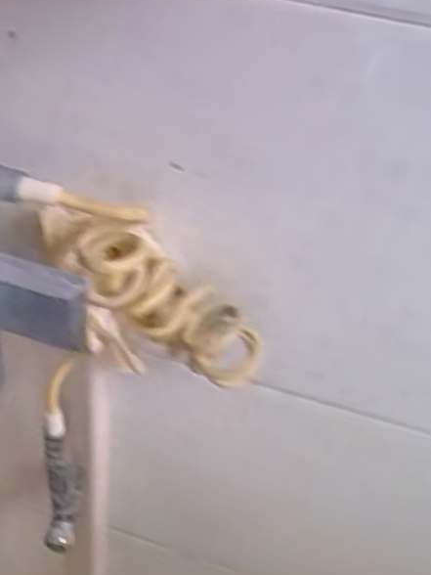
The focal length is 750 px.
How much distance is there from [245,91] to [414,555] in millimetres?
461

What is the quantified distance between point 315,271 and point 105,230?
0.137 meters

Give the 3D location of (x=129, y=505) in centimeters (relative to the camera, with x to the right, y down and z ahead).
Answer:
(-8.6, 21.7, 75.0)

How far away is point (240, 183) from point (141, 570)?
52.3 cm

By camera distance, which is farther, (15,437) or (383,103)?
(15,437)

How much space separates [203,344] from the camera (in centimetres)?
47.2

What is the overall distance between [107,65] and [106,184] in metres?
0.084

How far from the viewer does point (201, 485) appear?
0.698 m

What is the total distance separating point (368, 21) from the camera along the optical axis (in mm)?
374

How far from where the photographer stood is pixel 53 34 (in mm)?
422

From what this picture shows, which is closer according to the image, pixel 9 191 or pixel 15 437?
pixel 9 191

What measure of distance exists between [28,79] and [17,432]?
441mm

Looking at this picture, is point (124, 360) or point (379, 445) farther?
point (379, 445)

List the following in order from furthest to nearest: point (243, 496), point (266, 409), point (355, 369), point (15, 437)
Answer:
point (15, 437), point (243, 496), point (266, 409), point (355, 369)

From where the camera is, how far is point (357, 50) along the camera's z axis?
37.6 centimetres

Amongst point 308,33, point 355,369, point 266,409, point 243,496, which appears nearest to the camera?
point 308,33

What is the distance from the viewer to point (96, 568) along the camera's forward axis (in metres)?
0.833

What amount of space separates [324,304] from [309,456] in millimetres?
177

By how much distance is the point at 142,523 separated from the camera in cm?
76.7

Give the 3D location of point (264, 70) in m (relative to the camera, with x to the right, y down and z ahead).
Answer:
(0.026, -0.115, 0.401)

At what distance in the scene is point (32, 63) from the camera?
43.9 centimetres

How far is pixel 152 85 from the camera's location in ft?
1.400

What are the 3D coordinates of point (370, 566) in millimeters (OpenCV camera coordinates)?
(142, 256, 711)
